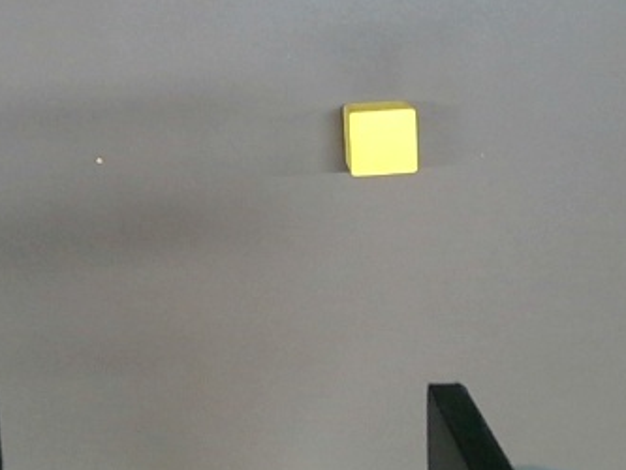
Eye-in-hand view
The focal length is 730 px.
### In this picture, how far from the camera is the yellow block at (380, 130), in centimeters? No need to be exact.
54

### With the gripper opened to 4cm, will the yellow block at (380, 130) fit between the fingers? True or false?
False

